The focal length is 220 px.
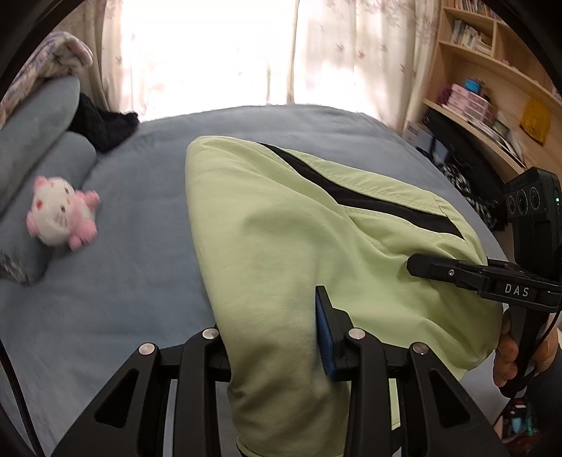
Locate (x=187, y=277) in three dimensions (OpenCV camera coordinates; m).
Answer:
(-0.172, 0.073, 0.373)

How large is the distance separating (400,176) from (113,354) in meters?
0.914

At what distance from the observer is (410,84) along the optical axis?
0.908 metres

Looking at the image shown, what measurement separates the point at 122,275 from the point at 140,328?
129mm

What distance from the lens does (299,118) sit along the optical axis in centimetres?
89.6

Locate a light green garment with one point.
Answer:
(281, 225)

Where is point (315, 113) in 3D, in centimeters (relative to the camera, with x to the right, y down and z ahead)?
(18.5, -63.5, 95.7)

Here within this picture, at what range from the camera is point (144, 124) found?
816 mm

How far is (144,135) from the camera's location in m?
0.726

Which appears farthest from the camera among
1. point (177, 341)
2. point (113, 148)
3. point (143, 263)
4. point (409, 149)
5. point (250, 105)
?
point (250, 105)

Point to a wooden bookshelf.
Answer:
[492, 88]

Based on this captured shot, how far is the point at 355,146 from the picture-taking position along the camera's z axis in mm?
749

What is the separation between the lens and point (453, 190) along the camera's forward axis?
0.662m

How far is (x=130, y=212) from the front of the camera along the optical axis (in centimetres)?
45.6

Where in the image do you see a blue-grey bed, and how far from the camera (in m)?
[105, 281], 0.335 m

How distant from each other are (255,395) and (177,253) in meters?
0.395

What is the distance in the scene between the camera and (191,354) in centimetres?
6.2

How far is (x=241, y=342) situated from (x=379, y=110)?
1464 mm

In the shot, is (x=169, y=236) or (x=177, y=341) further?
(x=169, y=236)

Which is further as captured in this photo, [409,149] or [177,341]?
[409,149]

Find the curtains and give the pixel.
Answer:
[218,53]
